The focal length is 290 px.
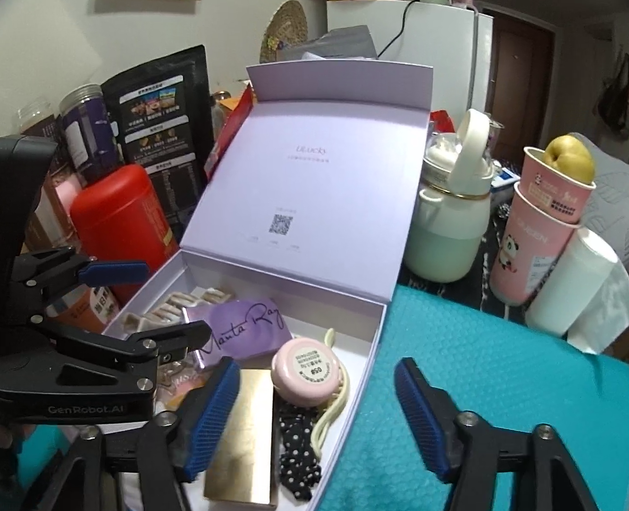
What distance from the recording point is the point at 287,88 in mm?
313

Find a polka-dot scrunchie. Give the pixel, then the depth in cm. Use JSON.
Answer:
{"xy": [298, 449], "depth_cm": 15.7}

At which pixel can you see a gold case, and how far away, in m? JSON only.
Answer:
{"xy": [242, 436], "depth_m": 0.152}

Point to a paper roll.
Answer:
[572,283]

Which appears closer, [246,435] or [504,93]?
[246,435]

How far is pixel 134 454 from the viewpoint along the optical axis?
5.5cm

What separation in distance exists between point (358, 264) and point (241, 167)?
17.1cm

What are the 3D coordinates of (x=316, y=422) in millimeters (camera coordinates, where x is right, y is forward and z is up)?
(1, 176, -117)

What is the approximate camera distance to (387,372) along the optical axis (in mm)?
225

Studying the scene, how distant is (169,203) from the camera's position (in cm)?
32.5

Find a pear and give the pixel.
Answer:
(570, 160)

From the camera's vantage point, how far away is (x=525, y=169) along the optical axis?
0.215m

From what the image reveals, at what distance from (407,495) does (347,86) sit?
39.6cm

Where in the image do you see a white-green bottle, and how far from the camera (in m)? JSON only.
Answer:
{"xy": [454, 220], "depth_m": 0.251}

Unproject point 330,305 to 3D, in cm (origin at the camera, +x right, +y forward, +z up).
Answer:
(1.4, 23.9, -4.2)

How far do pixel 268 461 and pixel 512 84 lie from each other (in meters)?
3.899

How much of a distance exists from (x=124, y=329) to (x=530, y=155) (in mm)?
383

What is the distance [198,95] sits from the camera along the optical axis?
0.907ft

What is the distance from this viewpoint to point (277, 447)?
16.2 cm

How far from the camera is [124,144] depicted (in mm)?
276

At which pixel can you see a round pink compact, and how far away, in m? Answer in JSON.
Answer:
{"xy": [306, 368], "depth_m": 0.181}

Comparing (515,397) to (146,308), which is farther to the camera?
(146,308)
